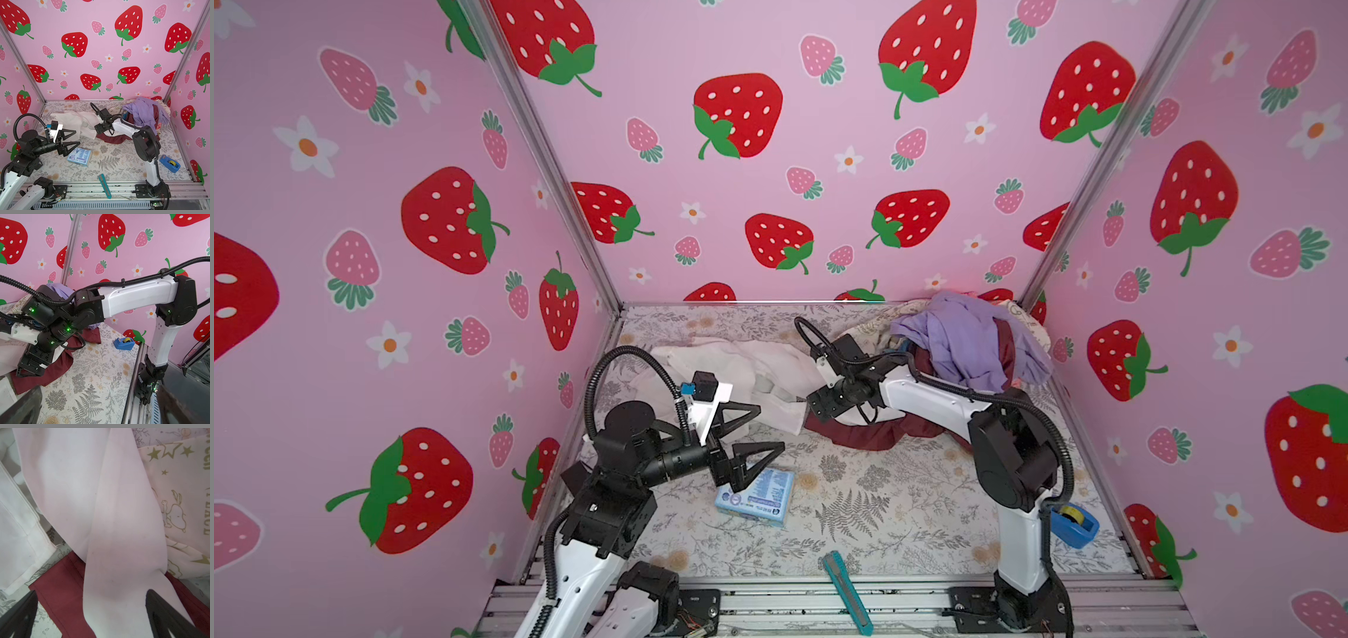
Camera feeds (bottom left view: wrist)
tip-to-cloth at pixel (107, 546) offset (cm):
right 2, then up 2, then forward 4
